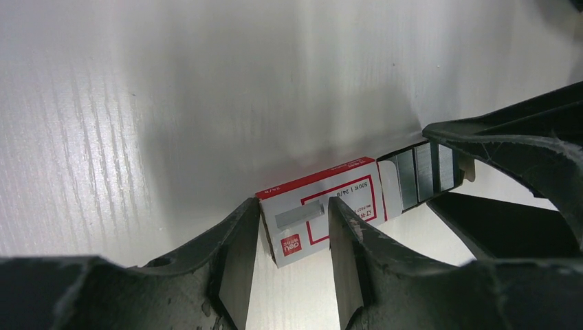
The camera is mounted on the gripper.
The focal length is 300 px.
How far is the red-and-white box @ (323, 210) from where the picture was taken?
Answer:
15.4 centimetres
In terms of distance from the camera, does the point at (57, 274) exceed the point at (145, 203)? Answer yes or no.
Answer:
No
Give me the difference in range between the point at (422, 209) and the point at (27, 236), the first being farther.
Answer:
8.3 centimetres
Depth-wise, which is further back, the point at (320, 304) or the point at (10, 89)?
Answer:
The point at (320, 304)
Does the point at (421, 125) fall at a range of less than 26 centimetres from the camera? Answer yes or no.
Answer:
Yes
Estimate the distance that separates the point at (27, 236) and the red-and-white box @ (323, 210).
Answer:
12.7 centimetres
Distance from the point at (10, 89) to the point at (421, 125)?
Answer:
19.8 centimetres
